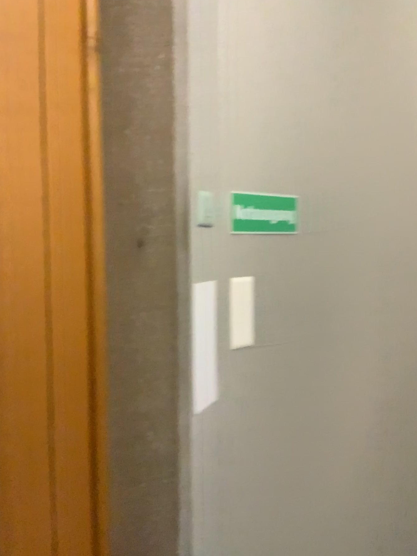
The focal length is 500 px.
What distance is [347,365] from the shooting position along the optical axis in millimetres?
1810

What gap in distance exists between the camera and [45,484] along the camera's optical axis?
1.02m

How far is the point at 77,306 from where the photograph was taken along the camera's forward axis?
1085 mm

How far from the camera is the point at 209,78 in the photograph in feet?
4.18

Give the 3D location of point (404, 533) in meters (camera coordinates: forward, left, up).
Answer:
(1.97, -0.76, -1.00)

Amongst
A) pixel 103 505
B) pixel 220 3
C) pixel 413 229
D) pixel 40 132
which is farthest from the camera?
pixel 413 229

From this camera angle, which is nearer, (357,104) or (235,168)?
(235,168)

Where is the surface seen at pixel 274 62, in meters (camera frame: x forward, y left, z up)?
(1.50, -0.20, 0.65)

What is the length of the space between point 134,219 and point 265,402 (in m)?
0.78

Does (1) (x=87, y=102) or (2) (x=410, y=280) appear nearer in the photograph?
(1) (x=87, y=102)

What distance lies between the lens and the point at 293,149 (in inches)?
62.9

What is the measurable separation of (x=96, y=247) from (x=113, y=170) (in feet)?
0.57

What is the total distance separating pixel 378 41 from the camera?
5.95ft

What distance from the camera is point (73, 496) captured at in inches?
43.5

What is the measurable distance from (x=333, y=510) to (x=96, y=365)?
119 cm

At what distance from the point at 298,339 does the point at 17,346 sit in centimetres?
97

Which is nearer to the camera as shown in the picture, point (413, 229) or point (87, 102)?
point (87, 102)

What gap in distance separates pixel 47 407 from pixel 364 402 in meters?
1.25

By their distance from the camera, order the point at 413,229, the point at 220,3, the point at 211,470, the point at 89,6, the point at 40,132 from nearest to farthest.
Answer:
the point at 40,132, the point at 89,6, the point at 220,3, the point at 211,470, the point at 413,229

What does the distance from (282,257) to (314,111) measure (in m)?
0.50

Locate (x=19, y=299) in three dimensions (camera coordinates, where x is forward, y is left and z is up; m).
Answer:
(0.94, 0.35, -0.04)

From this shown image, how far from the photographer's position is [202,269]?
1321 mm

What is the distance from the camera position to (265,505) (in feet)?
5.33
